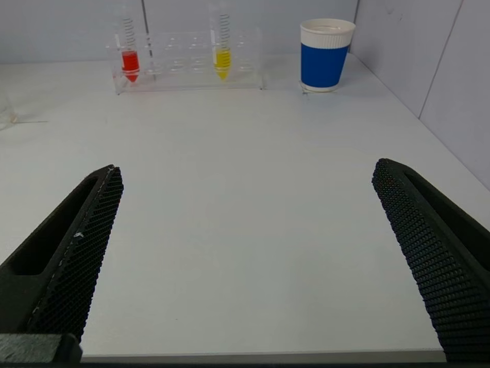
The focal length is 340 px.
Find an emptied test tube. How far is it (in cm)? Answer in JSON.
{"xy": [220, 22], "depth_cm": 48.2}
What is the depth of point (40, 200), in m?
0.336
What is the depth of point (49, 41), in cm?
65.8
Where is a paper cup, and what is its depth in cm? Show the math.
Position in the image: (319, 46)
Endpoints: (327, 18), (327, 91)
Size in pixels = 91 - 18 = 73 px
True size ≈ 10.9 cm
Distance = focal length × true size / size in pixels = 340 × 10.9 / 73 = 50.8 cm
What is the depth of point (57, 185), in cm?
35.5
